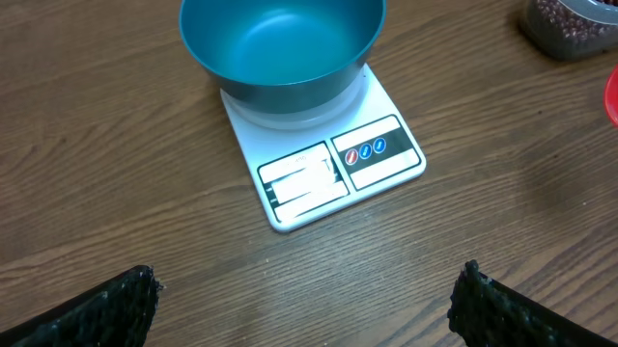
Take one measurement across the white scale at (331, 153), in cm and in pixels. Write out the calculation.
Real size: about 15.1 cm
Edge pixels: (247, 165), (392, 103)
Apparent size = sqrt((392 - 247)^2 + (165 - 103)^2) = 158 px
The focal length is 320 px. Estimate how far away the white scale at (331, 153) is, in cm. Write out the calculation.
Depth = focal length * real size / apparent size = 320 * 15.1 / 158 = 30.6 cm
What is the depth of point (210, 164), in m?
0.311
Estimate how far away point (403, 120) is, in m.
0.323
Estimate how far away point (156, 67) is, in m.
0.368
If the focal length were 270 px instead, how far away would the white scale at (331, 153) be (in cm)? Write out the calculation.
Depth = focal length * real size / apparent size = 270 * 15.1 / 158 = 25.8 cm
